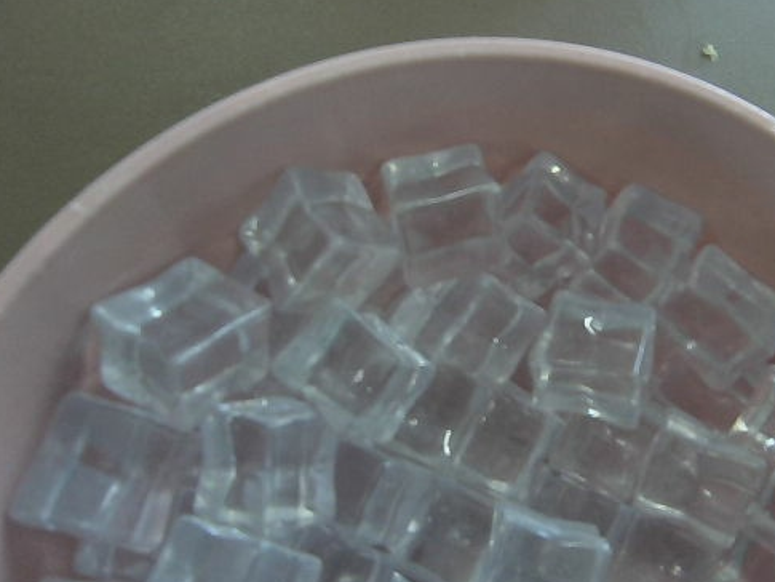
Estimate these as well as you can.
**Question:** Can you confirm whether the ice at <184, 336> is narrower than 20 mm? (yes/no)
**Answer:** no

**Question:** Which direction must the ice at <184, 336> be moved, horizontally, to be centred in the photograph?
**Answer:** right

